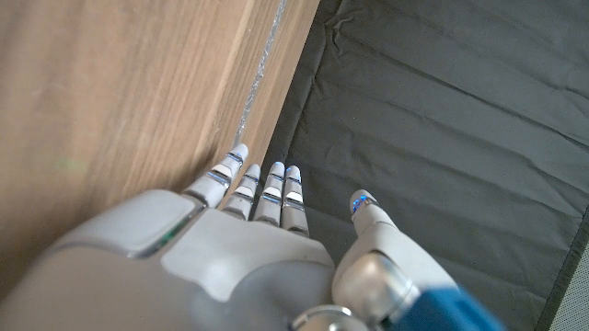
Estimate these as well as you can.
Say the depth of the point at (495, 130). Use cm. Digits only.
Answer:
50.1
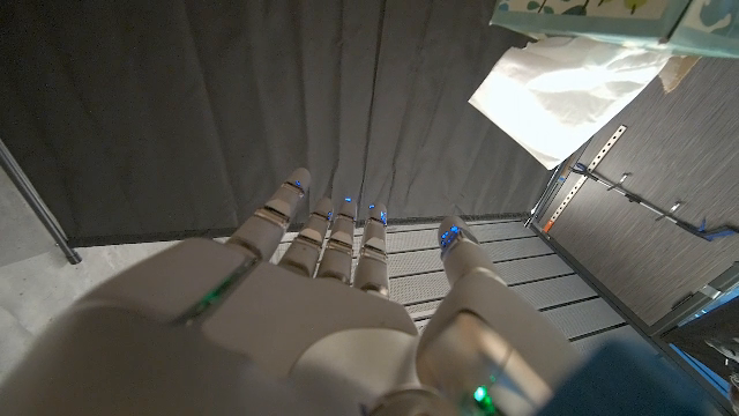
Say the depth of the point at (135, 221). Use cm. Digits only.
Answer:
66.2
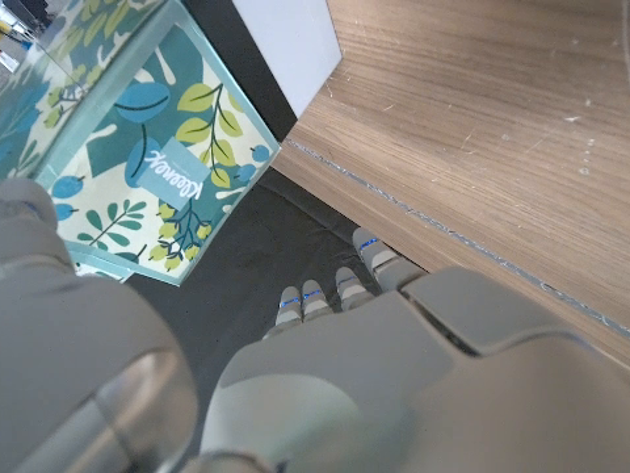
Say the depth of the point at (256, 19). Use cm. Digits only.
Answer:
17.5
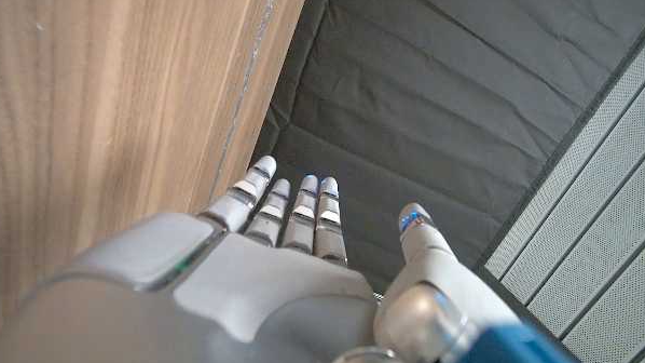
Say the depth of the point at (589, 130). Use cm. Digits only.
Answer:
127.3
